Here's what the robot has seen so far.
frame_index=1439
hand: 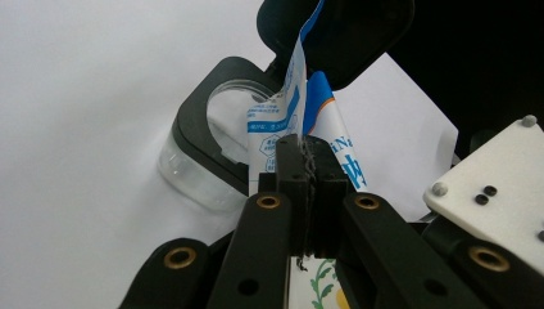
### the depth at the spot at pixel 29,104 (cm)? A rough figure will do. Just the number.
19

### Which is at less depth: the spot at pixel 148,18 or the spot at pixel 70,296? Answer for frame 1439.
spot at pixel 70,296

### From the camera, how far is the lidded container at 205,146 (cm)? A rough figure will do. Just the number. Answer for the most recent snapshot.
15

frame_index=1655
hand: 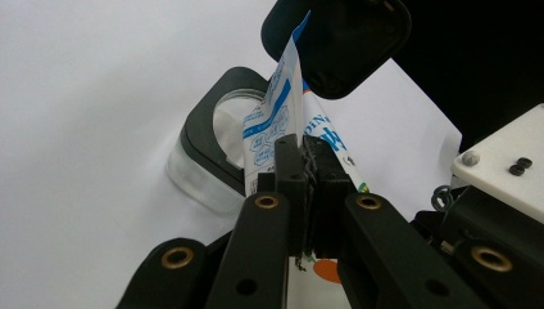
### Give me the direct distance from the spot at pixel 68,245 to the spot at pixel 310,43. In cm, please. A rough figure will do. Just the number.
20

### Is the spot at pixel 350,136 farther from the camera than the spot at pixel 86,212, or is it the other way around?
spot at pixel 350,136

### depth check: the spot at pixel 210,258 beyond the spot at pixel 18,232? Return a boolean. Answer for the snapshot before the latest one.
False

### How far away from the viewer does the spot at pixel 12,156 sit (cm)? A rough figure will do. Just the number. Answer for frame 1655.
18

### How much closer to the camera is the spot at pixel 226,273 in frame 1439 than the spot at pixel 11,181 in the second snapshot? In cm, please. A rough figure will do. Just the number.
12

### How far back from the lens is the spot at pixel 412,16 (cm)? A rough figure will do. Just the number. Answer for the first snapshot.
15

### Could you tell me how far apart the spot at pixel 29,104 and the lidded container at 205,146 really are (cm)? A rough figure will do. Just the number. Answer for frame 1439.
14

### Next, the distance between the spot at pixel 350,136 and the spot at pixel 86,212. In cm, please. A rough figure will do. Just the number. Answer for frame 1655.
27

